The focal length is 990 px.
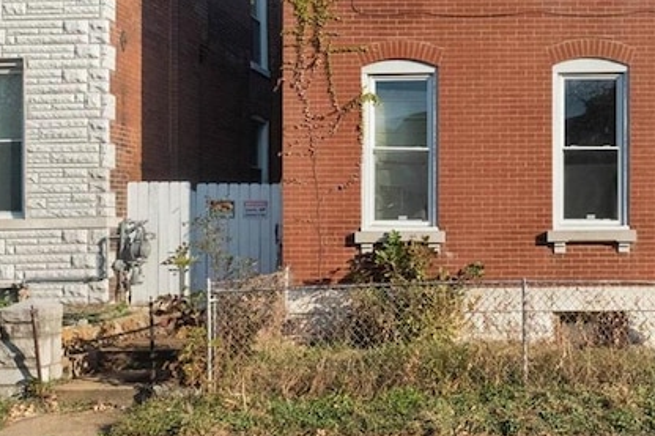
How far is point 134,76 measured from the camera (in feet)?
45.6

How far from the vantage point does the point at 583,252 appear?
11.3m

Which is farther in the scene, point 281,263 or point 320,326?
point 281,263

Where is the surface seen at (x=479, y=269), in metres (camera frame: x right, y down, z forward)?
(1.70, 0.58, 11.01)

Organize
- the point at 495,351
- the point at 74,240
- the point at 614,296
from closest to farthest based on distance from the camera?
the point at 495,351
the point at 614,296
the point at 74,240

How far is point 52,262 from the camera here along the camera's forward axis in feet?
43.3

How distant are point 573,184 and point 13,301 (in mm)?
7121

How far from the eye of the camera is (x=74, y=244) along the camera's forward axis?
43.1 ft

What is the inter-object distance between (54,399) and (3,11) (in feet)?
18.4

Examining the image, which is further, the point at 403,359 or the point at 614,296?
the point at 614,296

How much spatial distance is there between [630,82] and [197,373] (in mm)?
5801

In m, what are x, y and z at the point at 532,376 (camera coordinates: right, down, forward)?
(1.90, 1.47, 9.08)

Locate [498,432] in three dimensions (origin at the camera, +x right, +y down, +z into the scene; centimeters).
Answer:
(138, 171, 796)

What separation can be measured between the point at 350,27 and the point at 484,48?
1.61 m

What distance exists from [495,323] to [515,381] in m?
2.08

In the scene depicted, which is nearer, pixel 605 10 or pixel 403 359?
pixel 403 359

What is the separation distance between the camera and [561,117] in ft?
37.6

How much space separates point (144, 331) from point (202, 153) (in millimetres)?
4664

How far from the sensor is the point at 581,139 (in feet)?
37.6

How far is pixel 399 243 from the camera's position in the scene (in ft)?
36.9

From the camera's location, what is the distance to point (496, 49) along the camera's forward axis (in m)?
11.4

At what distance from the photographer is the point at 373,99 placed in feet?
38.1

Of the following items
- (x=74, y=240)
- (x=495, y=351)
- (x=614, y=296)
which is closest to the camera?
(x=495, y=351)
